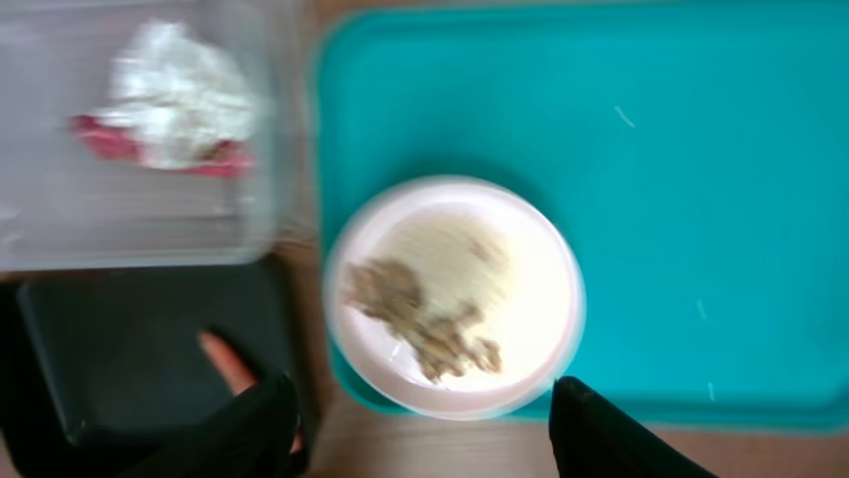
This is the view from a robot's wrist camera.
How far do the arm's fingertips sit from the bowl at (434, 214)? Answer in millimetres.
~227 millimeters

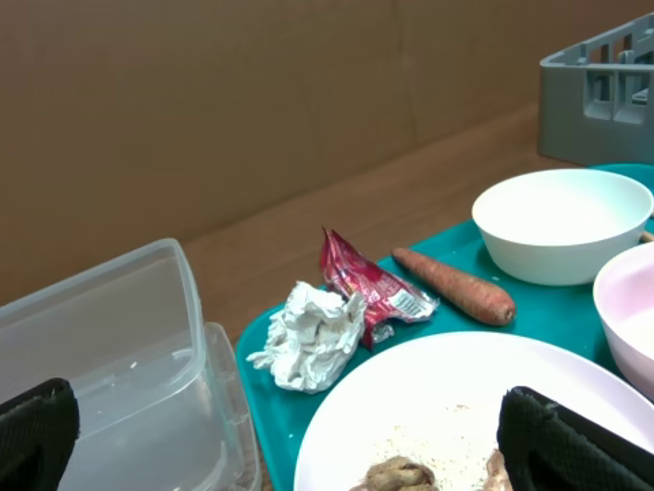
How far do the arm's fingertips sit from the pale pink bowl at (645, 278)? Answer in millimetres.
~282 millimeters

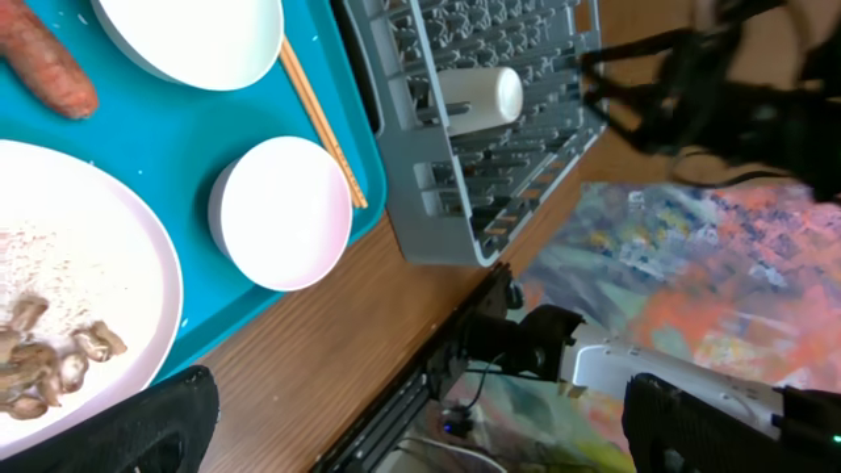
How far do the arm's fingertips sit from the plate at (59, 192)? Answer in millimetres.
~272 millimeters

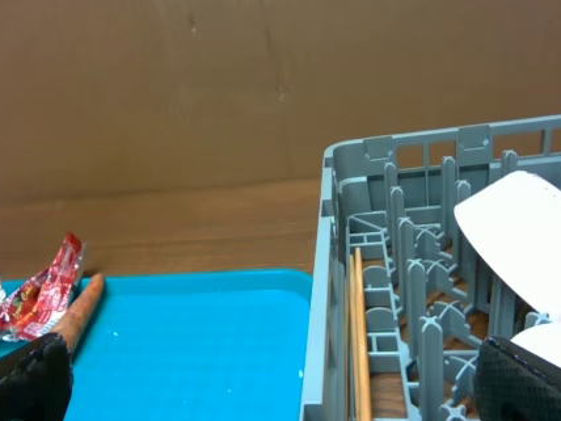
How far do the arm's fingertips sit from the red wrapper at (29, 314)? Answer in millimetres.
~414 millimeters

